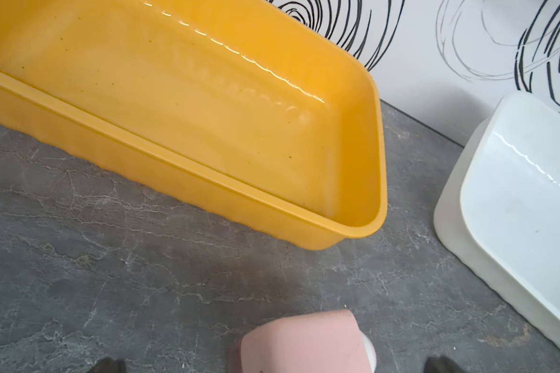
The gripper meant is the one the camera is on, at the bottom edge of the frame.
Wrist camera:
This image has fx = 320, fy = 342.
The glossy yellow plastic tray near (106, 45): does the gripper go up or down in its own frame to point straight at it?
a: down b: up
b
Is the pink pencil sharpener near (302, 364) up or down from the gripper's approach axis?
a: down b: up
a
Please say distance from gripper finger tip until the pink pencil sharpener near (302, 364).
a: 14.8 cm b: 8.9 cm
b
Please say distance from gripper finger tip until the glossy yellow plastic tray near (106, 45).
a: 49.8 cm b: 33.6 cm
b
